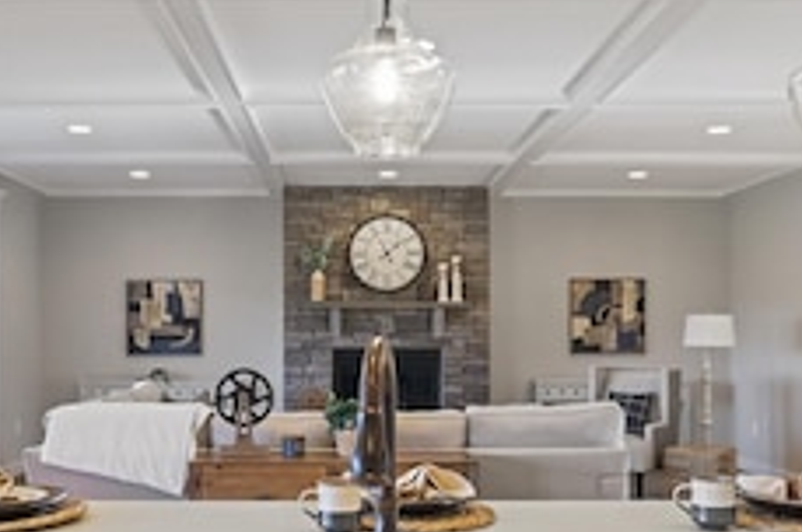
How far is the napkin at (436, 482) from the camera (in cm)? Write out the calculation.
Opposite edges: (396, 486), (474, 487)
Actual span ≈ 14.4 cm
Span in the image = √((474 − 396)² + (487 − 486)²) = 78 px
Focal length ≈ 1150 px
Depth = focal length × actual span ÷ span in the image = 1150 × 14.4 ÷ 78 = 212.3 cm
